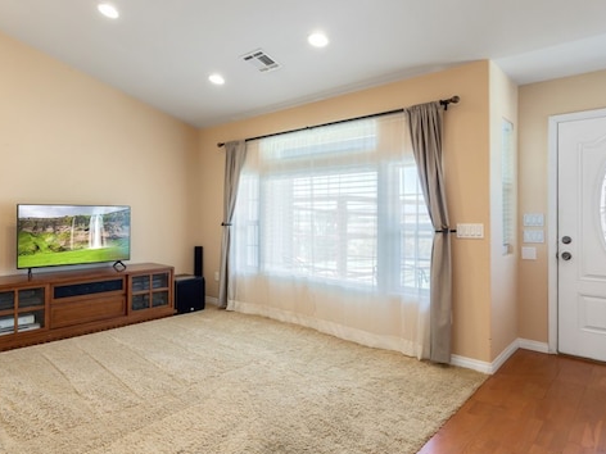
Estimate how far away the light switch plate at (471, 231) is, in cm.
316.8
